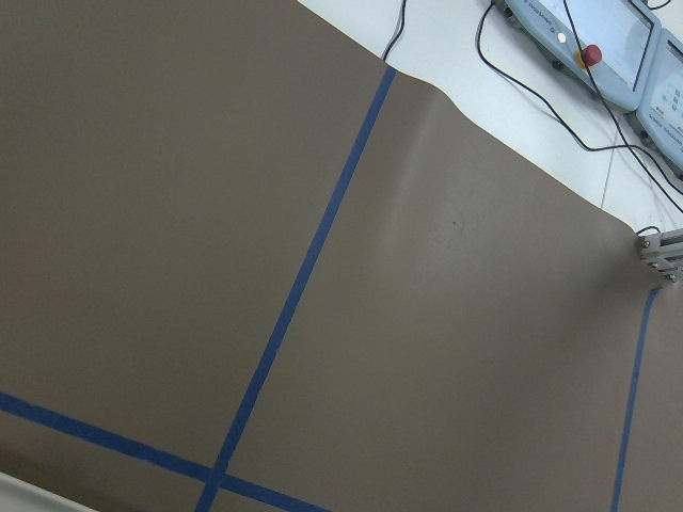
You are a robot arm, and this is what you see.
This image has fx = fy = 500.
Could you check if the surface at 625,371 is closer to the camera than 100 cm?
Yes

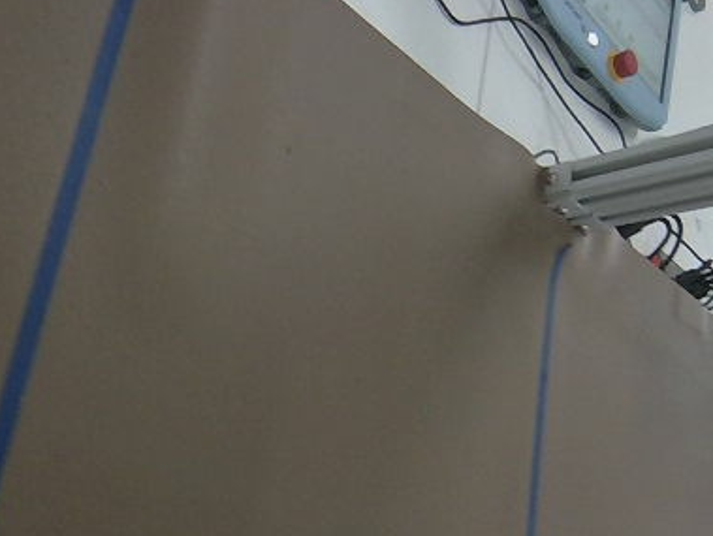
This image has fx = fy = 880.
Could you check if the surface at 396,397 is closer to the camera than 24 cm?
No

